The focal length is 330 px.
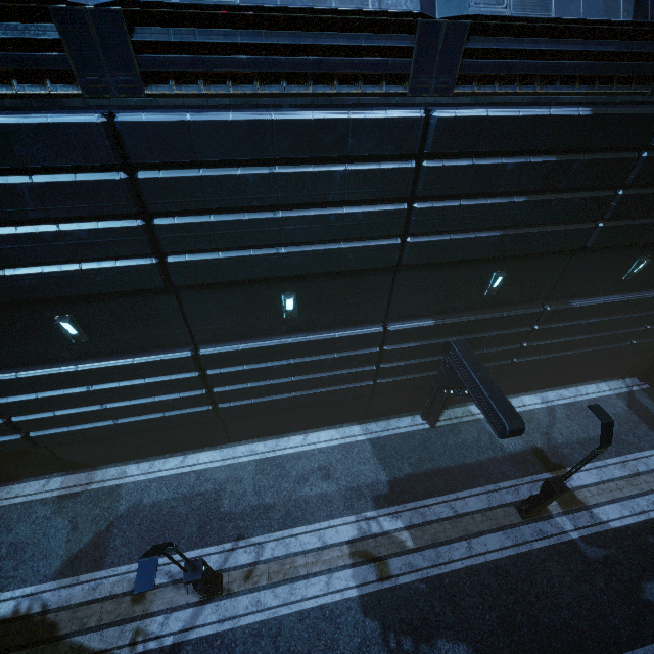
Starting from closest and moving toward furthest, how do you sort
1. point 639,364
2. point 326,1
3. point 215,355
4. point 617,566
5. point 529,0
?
point 326,1, point 529,0, point 215,355, point 617,566, point 639,364

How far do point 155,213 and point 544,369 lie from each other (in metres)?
16.4

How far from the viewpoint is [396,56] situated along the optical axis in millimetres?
6410

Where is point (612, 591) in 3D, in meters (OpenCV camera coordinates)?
(9.22, 8.53, 10.55)

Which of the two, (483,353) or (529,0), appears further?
(483,353)

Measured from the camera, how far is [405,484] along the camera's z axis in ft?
42.1

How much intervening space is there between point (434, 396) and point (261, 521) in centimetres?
822

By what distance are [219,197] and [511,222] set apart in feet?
24.6

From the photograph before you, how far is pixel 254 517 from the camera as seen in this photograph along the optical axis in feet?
38.9

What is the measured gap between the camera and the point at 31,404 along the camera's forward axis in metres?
9.76

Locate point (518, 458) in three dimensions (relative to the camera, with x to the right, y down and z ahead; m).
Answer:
(8.05, 5.52, 13.73)

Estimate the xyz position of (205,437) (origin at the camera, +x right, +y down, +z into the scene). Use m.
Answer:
(-4.89, 4.48, 13.20)

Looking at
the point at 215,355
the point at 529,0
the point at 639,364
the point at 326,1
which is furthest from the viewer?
the point at 639,364

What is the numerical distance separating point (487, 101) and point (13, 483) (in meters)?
19.6

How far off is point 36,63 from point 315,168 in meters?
4.85

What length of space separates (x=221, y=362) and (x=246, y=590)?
7.28 m

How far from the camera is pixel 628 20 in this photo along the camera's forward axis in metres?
6.67

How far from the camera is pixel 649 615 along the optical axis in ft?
33.2

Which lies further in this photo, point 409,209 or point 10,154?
point 409,209

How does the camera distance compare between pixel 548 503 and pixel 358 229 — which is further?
pixel 548 503

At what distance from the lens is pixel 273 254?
26.4 feet

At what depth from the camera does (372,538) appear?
1149 centimetres

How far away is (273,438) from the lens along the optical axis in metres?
14.1
